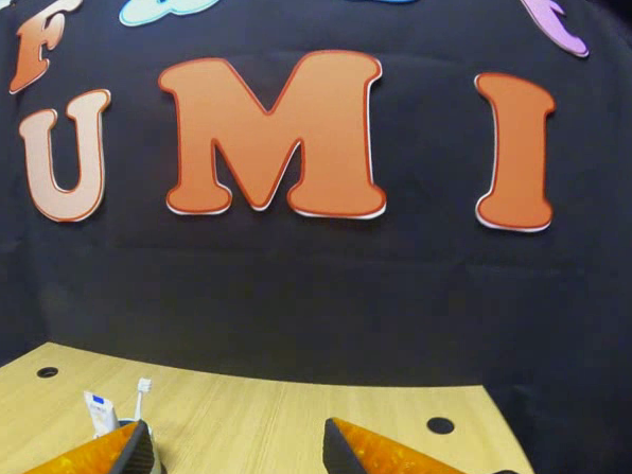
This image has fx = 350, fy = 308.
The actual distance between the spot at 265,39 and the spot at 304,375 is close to 68 centimeters.
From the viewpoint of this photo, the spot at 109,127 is 52 centimeters away.
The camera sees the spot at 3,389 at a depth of 39 centimeters.
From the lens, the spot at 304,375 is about 58 centimeters away.
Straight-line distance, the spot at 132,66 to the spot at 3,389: 78 centimeters.
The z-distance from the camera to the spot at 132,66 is 50 centimeters.
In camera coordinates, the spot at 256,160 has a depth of 51 centimeters.
